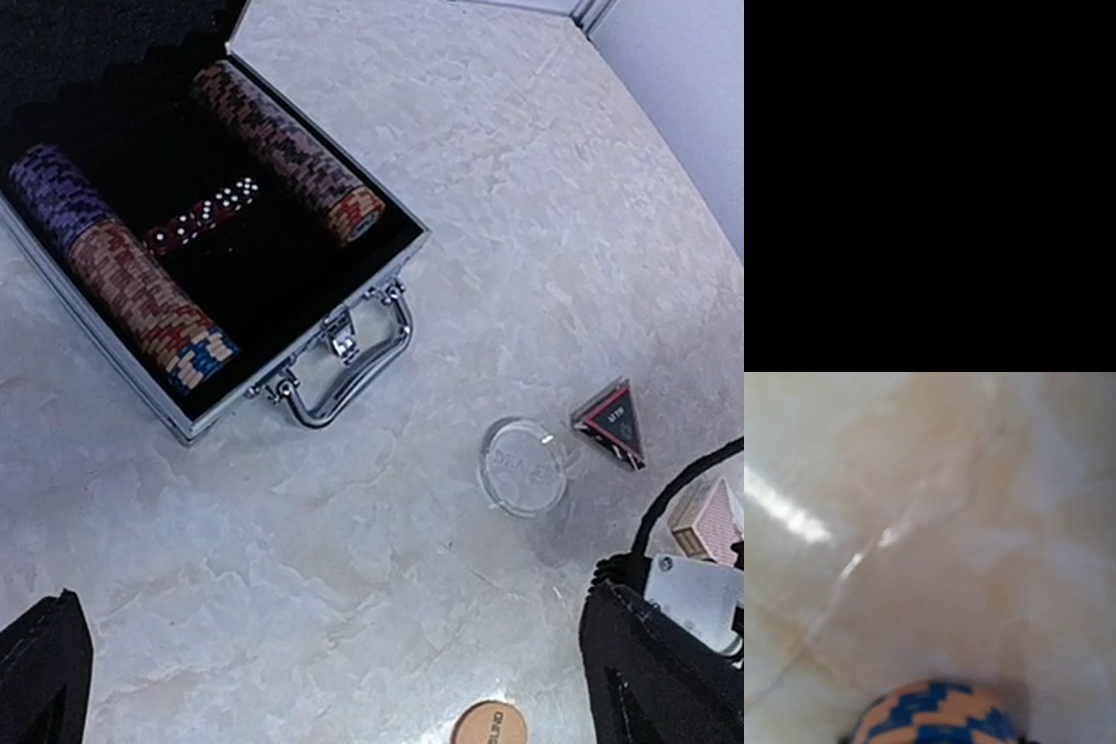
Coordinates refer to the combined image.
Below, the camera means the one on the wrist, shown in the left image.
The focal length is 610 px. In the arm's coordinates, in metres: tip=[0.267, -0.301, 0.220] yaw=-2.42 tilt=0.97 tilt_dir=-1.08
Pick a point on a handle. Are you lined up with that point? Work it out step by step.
Handle: pixel (343, 381)
Going straight down, the gripper lands at: (200, 626)
Gap right in the image ≈ 0.074 m
Gap up in the image ≈ 0.137 m
Image right, in the arm's axes = (cos(yaw), sin(yaw)) = (cos(-2.42), sin(-2.42)) = (-0.751, -0.661)
Image up, in the arm's axes = (-sin(yaw), cos(yaw)) = (0.661, -0.751)
Move = gap right × image right + gap up × image up = 0.074 × (-0.751, -0.661) + 0.137 × (0.661, -0.751) = (0.035, -0.152) m
Target = tip + move = (0.267, -0.301) + (0.035, -0.152) = (0.302, -0.453) m
Length of the move = √(0.035² + (-0.152)²) = 0.156 m
Lined up (within 0.02 m)? 0.156 ≥ 0.02, so no
